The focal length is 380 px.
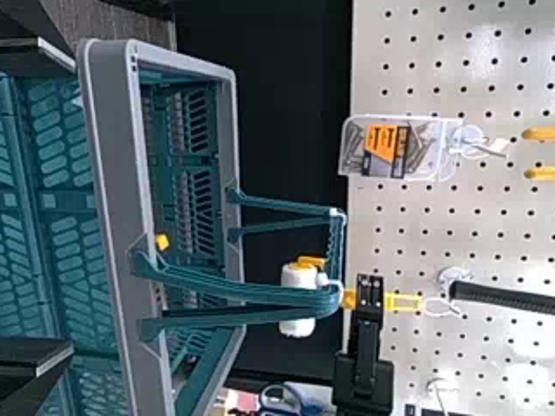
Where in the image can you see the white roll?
(295, 326)

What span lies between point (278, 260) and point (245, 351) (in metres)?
0.200

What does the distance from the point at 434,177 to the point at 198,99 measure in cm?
26.4

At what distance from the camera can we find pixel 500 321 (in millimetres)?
504

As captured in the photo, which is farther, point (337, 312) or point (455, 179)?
point (337, 312)

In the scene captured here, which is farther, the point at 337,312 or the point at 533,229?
the point at 337,312

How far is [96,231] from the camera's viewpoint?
22.6cm

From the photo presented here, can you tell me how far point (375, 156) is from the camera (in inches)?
15.51

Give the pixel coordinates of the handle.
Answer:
[396, 304]

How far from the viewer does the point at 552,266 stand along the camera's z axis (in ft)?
1.560

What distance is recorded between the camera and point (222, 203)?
15.94 inches

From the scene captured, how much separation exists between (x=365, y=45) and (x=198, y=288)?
375mm

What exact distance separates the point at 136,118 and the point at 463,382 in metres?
0.556

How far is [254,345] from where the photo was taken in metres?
0.680

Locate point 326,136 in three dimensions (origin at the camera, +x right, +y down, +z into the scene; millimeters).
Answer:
(70, -104, 548)

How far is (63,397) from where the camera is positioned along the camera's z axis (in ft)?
0.909

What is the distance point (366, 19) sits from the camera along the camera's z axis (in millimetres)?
447

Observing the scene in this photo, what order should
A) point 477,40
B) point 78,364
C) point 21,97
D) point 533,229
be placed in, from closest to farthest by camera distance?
point 21,97, point 78,364, point 477,40, point 533,229

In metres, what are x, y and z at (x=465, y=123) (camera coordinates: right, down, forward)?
(0.220, -0.099, 0.454)
